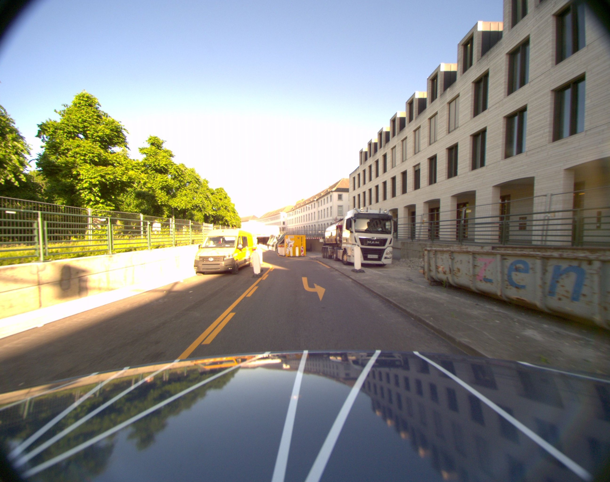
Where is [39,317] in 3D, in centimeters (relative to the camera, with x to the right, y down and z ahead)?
(-604, 167, 485)

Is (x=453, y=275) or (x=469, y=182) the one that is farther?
(x=469, y=182)

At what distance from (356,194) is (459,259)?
1417 inches

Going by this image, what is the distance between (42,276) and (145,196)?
65.3 ft

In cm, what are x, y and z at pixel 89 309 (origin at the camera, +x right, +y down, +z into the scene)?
(-561, 170, 555)

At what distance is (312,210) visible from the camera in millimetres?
74417

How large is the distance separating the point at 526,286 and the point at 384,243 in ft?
26.2

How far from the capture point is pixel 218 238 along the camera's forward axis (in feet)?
38.2

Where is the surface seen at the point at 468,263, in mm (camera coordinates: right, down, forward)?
(4092, 509, 5397)

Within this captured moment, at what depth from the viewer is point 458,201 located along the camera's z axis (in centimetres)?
2035

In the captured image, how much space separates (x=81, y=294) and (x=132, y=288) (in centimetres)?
189

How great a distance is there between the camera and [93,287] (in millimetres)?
6305

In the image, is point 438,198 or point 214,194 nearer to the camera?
point 438,198

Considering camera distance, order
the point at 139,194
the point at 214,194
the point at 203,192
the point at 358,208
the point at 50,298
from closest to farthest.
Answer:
the point at 50,298
the point at 139,194
the point at 203,192
the point at 214,194
the point at 358,208

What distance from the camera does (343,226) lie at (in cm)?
1422

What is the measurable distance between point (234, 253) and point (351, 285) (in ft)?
20.3

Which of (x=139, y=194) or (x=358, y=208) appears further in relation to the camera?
(x=358, y=208)

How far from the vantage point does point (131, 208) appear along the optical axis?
2693 centimetres

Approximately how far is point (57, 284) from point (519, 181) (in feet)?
66.7

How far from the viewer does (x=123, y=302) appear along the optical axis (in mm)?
6571

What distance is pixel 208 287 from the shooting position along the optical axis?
852 centimetres

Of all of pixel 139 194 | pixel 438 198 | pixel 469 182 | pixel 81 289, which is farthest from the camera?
pixel 139 194

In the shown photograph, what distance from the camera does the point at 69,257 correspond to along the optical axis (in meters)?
6.78
